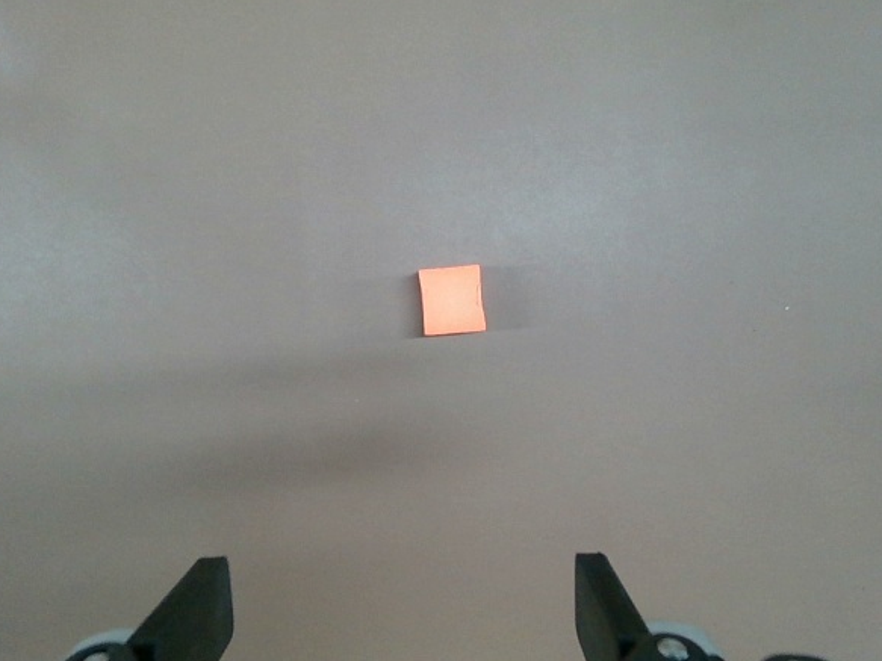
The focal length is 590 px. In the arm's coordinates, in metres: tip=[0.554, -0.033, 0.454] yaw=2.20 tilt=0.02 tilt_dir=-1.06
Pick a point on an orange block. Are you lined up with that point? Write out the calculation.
Orange block: at (453, 301)
Spot straight below the gripper: (437, 357)
Error right in the picture ≈ 0.017 m
Error up in the picture ≈ 0.059 m
Picture right, in the arm's axes = (cos(yaw), sin(yaw)) = (cos(2.20), sin(2.20)) = (-0.589, 0.808)
Picture up, in the arm's axes = (-sin(yaw), cos(yaw)) = (-0.808, -0.589)
Move = error right * picture right + error up * picture up = 0.017 * (-0.589, 0.808) + 0.059 * (-0.808, -0.589) = (-0.058, -0.021) m
New position = tip + move = (0.554, -0.033) + (-0.058, -0.021) = (0.496, -0.054) m
Length of the move = sqrt((-0.058)^2 + (-0.021)^2) = 0.062 m
Lined up (within 0.02 m)? 0.062 >= 0.02, so no
